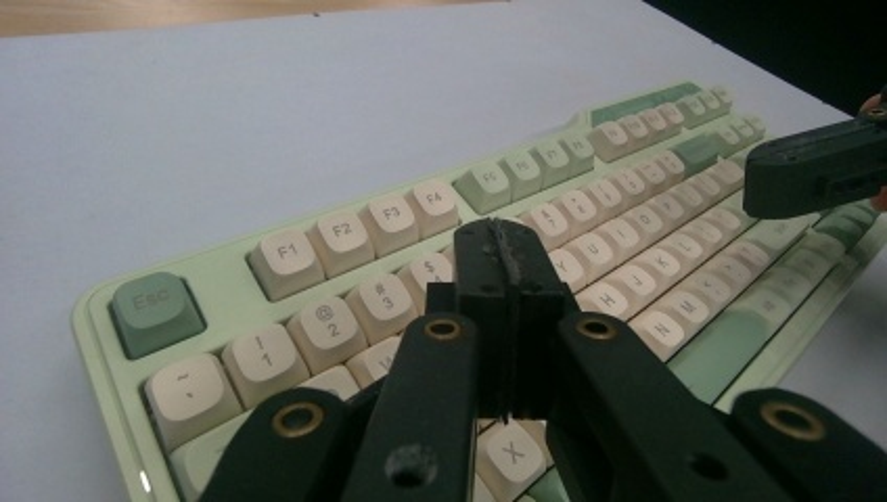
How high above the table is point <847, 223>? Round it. It's 3 cm up.
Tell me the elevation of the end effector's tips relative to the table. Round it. The tips are 7 cm up.
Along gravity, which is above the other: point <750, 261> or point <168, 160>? It's point <750, 261>.
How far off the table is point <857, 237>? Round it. It's 3 cm up.
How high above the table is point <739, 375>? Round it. Its height is 2 cm.
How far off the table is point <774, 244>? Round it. It's 3 cm up.
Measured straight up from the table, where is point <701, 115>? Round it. It's 4 cm up.
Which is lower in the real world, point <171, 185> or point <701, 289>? Point <171, 185> is lower.
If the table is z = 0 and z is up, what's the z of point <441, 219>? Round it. It's 3 cm up.
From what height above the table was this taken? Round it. It's 15 cm up.
